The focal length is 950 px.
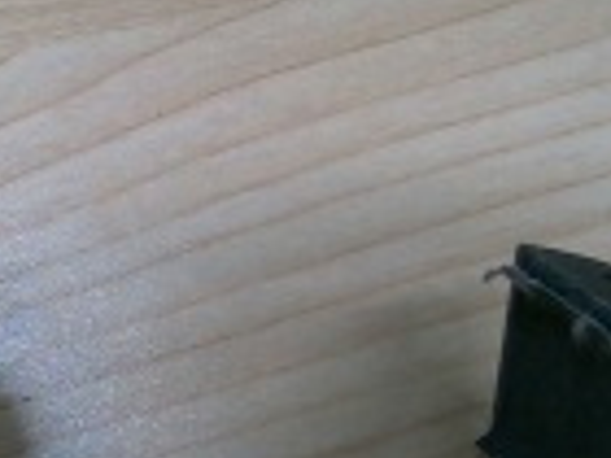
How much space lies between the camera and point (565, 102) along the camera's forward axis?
0.142m

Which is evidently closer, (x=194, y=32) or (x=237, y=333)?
(x=237, y=333)

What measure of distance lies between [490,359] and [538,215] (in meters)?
0.023

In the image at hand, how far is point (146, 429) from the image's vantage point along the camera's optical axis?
107 mm

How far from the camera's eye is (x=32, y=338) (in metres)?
0.111

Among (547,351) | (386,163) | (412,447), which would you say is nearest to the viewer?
(547,351)

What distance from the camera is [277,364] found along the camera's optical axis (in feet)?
0.375

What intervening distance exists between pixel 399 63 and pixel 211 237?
41 millimetres

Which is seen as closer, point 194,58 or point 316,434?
point 316,434

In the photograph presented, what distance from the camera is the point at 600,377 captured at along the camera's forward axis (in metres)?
0.083

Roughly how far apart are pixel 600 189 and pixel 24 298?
77mm

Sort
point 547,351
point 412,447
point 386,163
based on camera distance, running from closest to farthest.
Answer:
1. point 547,351
2. point 412,447
3. point 386,163

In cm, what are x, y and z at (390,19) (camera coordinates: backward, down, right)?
(-14.6, -3.1, 1.2)

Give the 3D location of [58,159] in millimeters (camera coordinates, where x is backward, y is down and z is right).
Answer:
(-124, -9, -33)

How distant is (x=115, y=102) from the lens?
0.428ft

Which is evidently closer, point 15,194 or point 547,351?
point 547,351

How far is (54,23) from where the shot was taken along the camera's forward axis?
0.137m

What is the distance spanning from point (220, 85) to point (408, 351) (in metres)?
0.046

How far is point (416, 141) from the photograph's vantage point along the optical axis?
13.5cm

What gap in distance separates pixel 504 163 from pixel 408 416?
4.0 centimetres

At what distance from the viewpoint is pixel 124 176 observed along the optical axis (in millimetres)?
124

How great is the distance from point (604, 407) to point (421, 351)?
0.037m

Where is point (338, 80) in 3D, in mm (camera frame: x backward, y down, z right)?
(-138, -21, 4)
